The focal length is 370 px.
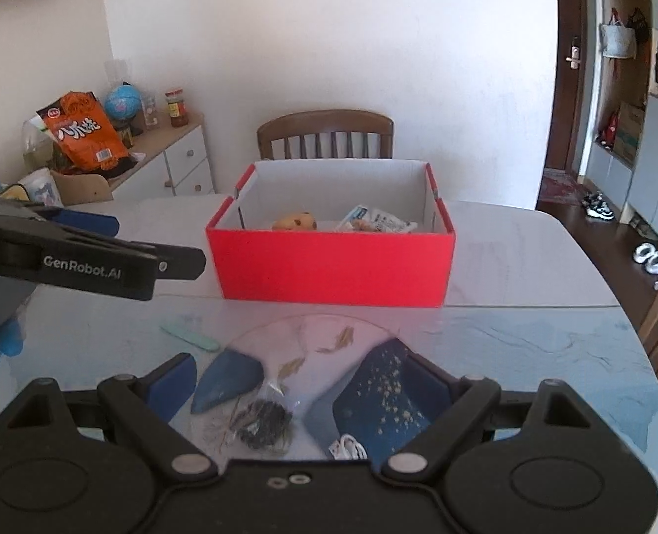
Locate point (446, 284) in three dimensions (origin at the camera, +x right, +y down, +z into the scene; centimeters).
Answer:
(13.6, 2.0, 41.1)

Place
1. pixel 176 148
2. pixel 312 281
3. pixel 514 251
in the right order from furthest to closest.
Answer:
1. pixel 176 148
2. pixel 514 251
3. pixel 312 281

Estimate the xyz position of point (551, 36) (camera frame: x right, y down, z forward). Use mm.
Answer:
(777, -784, 896)

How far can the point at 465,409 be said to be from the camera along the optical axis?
7.6cm

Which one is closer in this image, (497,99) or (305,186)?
(305,186)

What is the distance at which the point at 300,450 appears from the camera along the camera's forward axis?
0.972 feet

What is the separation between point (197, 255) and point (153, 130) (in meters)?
1.250

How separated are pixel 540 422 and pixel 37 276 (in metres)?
0.176

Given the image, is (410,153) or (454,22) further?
(410,153)

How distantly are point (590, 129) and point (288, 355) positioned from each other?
3073 millimetres

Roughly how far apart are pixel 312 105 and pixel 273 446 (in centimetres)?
113.5

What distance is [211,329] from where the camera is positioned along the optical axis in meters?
0.421

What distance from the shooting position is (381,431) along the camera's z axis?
31.0 cm

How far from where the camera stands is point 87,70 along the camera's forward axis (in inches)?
37.76

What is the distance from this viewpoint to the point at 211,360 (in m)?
0.382

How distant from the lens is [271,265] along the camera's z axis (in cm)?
41.7

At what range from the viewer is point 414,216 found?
58.5cm

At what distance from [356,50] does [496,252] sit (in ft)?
2.876

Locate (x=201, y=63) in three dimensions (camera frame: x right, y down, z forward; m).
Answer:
(-0.438, -0.728, 1.104)

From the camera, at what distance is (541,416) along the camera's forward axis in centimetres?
6.8

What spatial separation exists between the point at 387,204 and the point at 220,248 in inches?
11.28

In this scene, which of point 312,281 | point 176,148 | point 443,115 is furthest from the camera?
point 443,115

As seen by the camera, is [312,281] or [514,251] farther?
[514,251]
